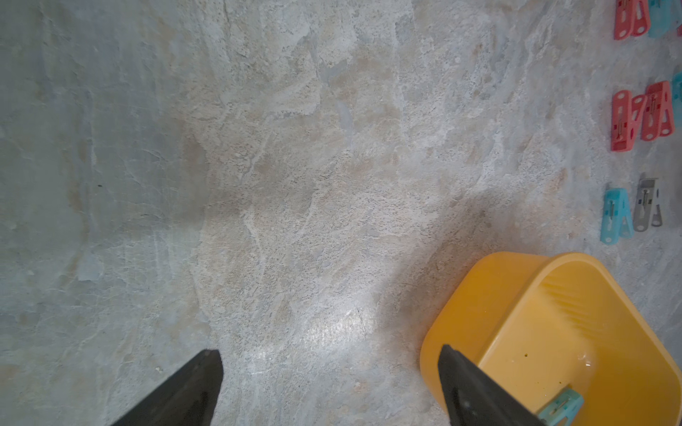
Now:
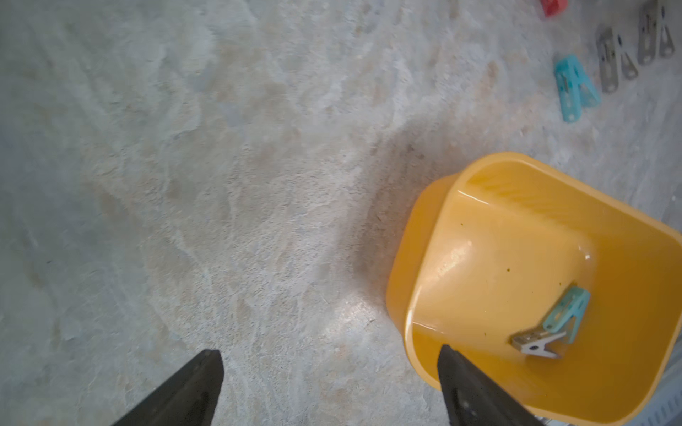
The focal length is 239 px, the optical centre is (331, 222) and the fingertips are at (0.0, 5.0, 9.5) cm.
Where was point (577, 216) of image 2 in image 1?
[600, 328]
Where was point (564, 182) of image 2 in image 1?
[620, 298]
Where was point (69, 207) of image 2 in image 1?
[149, 136]
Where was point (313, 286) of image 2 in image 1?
[358, 311]
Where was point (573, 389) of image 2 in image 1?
out of view
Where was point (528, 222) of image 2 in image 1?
[553, 316]
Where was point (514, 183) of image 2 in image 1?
[565, 281]
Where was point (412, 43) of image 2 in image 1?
[513, 124]
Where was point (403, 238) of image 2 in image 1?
[453, 295]
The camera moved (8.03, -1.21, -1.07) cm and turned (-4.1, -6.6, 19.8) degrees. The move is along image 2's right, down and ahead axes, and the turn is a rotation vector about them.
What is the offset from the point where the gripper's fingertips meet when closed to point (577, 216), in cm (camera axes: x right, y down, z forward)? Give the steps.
Same point in image 1: (600, 328)
Lens distortion: small
With the camera's turn undone = (600, 328) rotated by (4.1, 6.6, -19.8) degrees = (688, 209)
Disparity in x = 688 - 577 = 111 px
Pixels from centre = 688 - 331 = 357 px
Depth = (focal length × move right - pixels from centre × move ahead) / disparity = (239 × 8.03 - 357 × (-1.07)) / 111 = (1919.17 - (-381.99)) / 111 = 2301.16 / 111 = 20.7 cm
Right of the camera = (x - centre x) × depth / focal length = (577 - 331) × 20.7 / 239 = 21.3 cm
Down from the camera = (y - centre y) × depth / focal length = (216 - 222) × 20.7 / 239 = -0.5 cm
Offset = (right, down, depth) - fingertips = (21.3, -0.5, 20.7) - (0.0, 5.0, 9.5) = (21.3, -5.5, 11.2) cm
Would closing now pinch that exact spot? no
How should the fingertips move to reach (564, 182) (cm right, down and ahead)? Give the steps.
Same point in image 1: (620, 298)
Lens distortion: small
With the camera's turn undone = (620, 298) rotated by (4.1, 6.6, -19.8) degrees = (705, 168)
Disparity in x = 705 - 564 = 141 px
Pixels from centre = 705 - 331 = 374 px
Depth = (focal length × move right - pixels from centre × move ahead) / disparity = (239 × 8.03 - 374 × (-1.07)) / 141 = (1919.17 - (-400.18)) / 141 = 2319.35 / 141 = 16.4 cm
Right of the camera ≈ 16.0 cm
Down from the camera ≈ -2.6 cm
Offset = (right, down, depth) - fingertips = (16.0, -2.6, 16.4) - (0.0, 5.0, 9.5) = (16.0, -7.6, 6.9) cm
Would closing now pinch that exact spot? no
